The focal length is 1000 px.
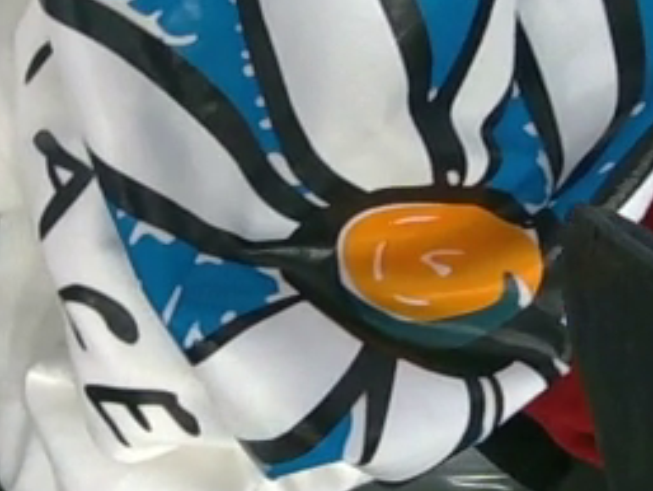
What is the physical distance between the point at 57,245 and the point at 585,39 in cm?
12.5

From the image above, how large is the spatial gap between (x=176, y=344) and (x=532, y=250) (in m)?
0.078

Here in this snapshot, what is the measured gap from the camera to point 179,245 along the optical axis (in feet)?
0.680

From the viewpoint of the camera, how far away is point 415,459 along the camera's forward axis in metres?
0.216

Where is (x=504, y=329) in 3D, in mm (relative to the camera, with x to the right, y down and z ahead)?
(37, 17, 215)

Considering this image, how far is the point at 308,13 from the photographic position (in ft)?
0.601

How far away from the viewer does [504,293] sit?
211mm

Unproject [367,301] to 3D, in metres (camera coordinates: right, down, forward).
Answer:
(0.008, 0.011, 0.211)

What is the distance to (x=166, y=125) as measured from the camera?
19.7 cm

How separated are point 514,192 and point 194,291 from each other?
70mm

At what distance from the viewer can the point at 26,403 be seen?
0.276 meters

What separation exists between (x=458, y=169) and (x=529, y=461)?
0.158 meters

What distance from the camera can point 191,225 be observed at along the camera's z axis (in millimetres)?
205

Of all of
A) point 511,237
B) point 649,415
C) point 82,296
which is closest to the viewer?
point 649,415

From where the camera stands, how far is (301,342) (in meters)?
0.213

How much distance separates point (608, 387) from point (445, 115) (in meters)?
0.078

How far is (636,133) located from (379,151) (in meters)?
0.056

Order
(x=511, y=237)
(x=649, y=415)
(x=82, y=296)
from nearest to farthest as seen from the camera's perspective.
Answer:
(x=649, y=415)
(x=511, y=237)
(x=82, y=296)

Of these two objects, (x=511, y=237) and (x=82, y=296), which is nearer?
(x=511, y=237)

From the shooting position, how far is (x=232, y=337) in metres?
0.213

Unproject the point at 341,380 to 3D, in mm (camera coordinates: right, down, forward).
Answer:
(3, 27, 213)

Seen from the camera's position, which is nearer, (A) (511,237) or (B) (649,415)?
(B) (649,415)
